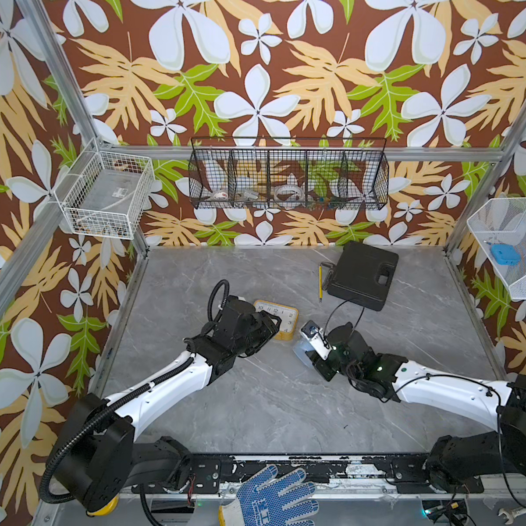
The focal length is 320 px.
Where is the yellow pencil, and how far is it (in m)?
(321, 272), 1.152 m
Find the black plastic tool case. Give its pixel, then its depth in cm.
(362, 275), 106.9 cm
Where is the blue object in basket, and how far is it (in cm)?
(503, 254), 84.9 cm
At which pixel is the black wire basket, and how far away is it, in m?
(269, 172), 0.982 m
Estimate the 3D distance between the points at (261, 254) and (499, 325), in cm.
82.3
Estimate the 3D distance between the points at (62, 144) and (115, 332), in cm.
57.1
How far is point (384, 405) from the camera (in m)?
0.867
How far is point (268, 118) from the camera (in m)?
0.883
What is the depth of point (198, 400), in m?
0.870
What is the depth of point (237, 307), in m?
0.657
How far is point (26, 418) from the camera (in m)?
0.685
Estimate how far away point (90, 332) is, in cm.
92.9
